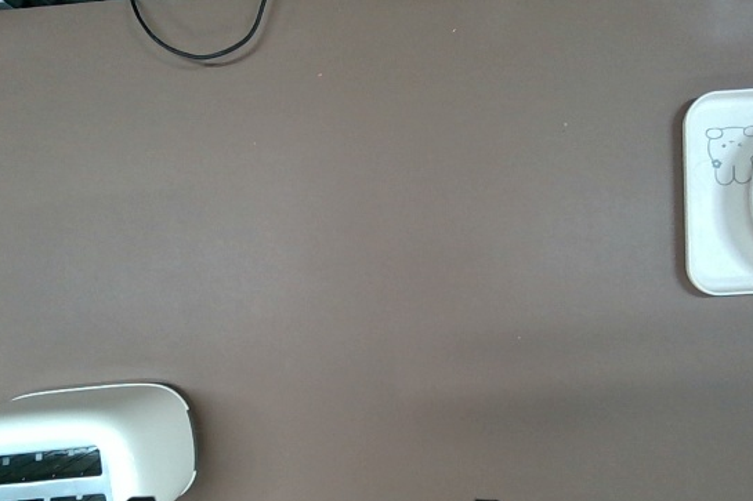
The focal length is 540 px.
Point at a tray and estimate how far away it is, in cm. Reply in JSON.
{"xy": [716, 214], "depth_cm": 58.3}
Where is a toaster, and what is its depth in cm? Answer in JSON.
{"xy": [53, 468], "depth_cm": 49.3}
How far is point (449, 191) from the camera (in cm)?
59.5
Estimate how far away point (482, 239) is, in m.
0.597
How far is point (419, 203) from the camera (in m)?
0.596
